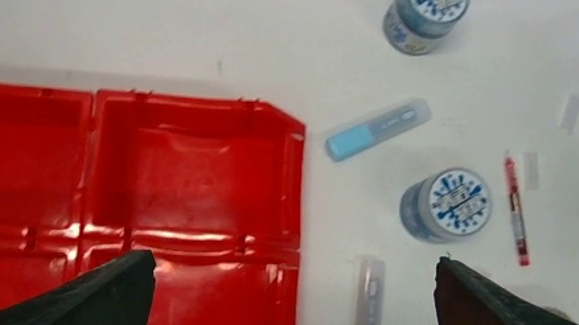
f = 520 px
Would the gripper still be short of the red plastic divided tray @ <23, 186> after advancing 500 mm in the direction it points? no
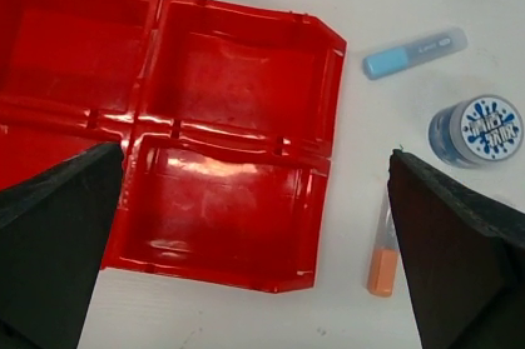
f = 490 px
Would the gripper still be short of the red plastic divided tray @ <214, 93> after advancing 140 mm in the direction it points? yes
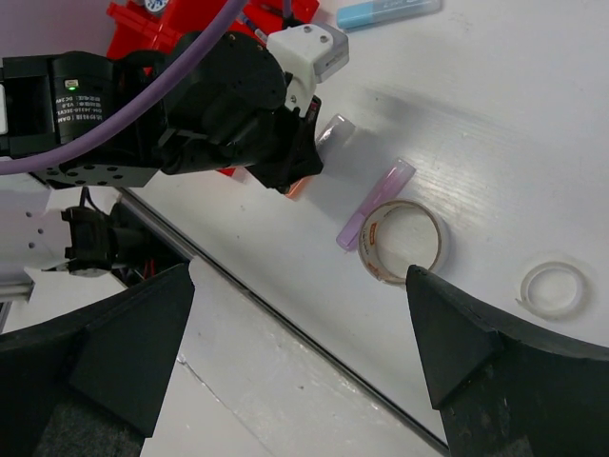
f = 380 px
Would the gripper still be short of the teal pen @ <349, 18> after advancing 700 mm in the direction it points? no
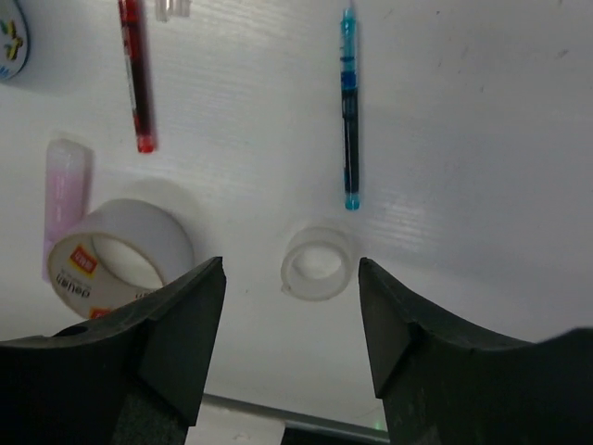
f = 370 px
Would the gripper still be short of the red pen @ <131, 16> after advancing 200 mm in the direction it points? no
